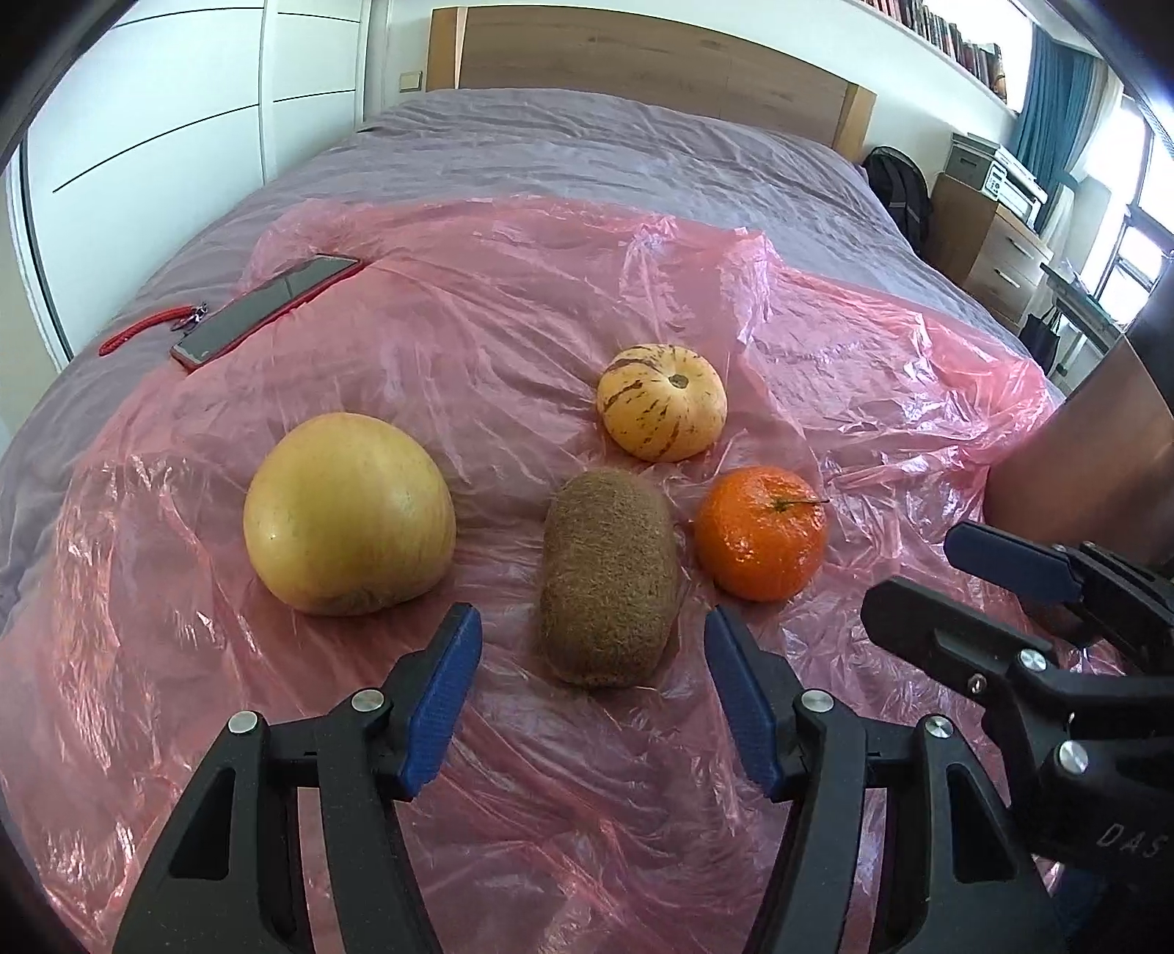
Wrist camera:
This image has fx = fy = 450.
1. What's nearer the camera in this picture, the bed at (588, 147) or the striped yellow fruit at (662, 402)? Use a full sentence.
Between the bed at (588, 147) and the striped yellow fruit at (662, 402), the one closer to the camera is the striped yellow fruit.
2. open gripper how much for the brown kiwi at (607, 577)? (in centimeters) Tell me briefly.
The brown kiwi at (607, 577) is approximately 4 cm in width.
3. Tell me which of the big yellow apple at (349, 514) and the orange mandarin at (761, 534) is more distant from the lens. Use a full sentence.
Of the big yellow apple at (349, 514) and the orange mandarin at (761, 534), the more remote from the camera is the orange mandarin.
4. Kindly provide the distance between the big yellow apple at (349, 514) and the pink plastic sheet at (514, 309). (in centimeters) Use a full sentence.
The big yellow apple at (349, 514) and the pink plastic sheet at (514, 309) are 15 cm apart.
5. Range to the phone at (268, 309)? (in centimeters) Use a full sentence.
From the lens, the phone at (268, 309) is about 24 cm away.
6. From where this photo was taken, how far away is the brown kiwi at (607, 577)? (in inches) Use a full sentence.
The brown kiwi at (607, 577) is at a depth of 5 in.
